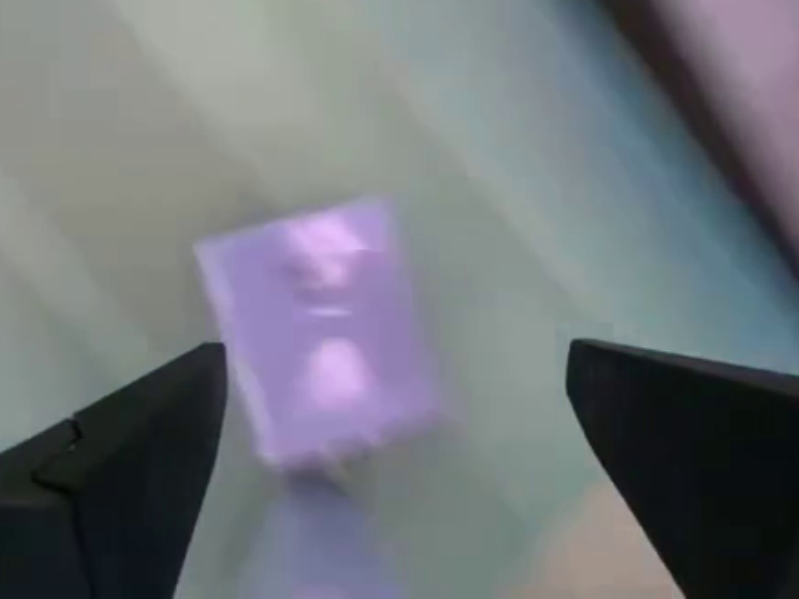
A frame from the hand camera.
Distance the end effector must still advance to draw even with the lavender block @ (319,330)?
Answer:
2.9 cm
Give the lateral move that would center the gripper on the lavender block @ (319,330).
Answer:
1.7 cm left
